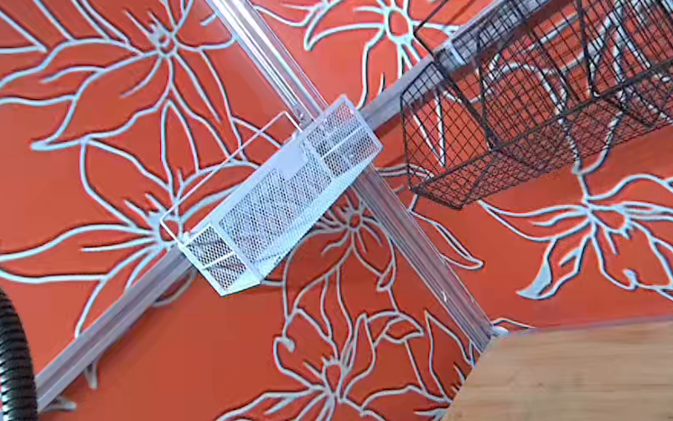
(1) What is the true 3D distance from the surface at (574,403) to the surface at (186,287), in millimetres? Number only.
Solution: 506
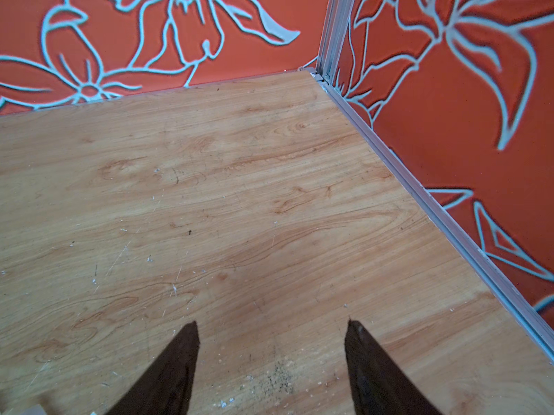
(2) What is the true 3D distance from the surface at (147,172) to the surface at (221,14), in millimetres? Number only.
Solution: 285
